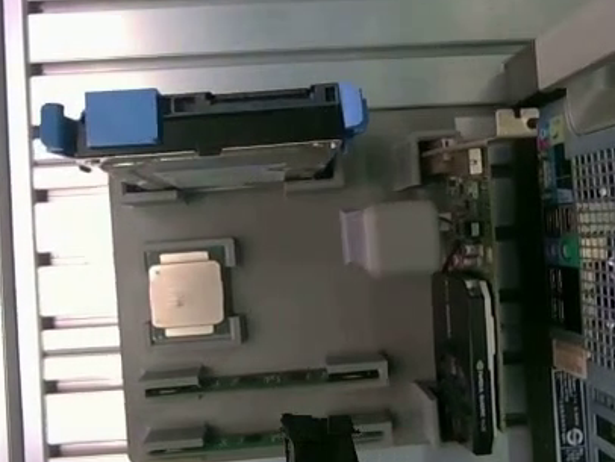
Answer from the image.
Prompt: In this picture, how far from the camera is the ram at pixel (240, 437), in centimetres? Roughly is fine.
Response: approximately 36 centimetres

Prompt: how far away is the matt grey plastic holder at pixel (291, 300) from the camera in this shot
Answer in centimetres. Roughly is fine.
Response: approximately 37 centimetres

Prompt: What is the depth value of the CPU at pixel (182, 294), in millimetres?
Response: approximately 352 millimetres

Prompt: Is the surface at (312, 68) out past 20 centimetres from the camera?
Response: yep

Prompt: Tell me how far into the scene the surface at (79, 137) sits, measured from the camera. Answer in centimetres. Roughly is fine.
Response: approximately 22 centimetres

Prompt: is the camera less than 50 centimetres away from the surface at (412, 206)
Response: yep

